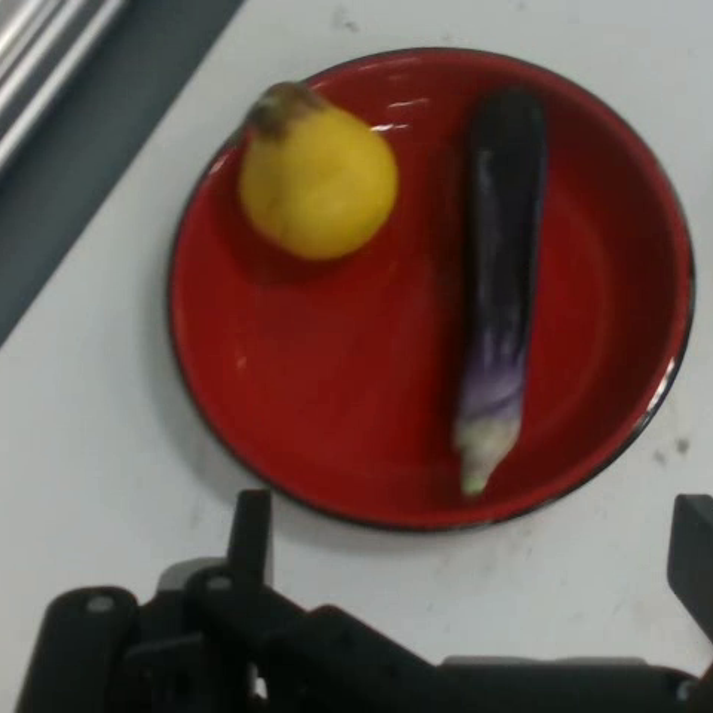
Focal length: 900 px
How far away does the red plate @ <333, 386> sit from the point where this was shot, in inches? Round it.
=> That's 17 in.
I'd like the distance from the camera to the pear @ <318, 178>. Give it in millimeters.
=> It's roughly 409 mm from the lens.
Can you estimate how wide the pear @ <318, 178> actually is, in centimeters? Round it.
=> I'd estimate 8 cm.
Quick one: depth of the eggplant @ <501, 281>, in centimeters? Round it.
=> The camera is 41 cm from the eggplant @ <501, 281>.
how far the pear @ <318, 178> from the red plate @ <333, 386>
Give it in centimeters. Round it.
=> My estimate is 10 cm.
